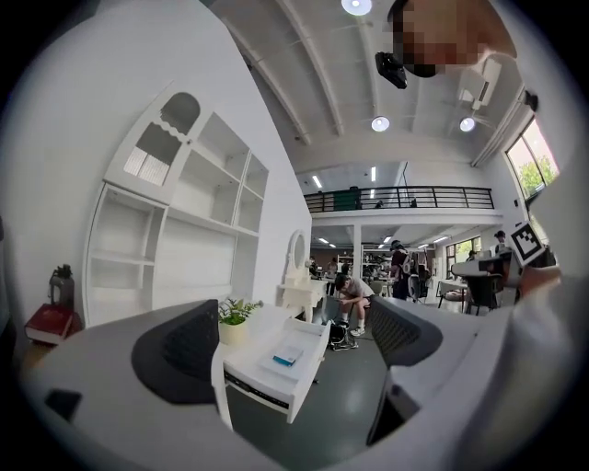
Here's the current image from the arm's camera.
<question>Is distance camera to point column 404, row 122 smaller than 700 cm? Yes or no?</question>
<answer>yes</answer>
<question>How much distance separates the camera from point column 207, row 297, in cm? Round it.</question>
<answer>84 cm</answer>
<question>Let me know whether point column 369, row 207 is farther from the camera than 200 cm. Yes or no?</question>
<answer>yes</answer>
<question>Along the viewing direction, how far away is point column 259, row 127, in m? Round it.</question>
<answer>1.37 m</answer>
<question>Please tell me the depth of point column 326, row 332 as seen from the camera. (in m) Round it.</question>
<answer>0.66 m</answer>
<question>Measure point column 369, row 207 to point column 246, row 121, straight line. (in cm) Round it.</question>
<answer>467 cm</answer>
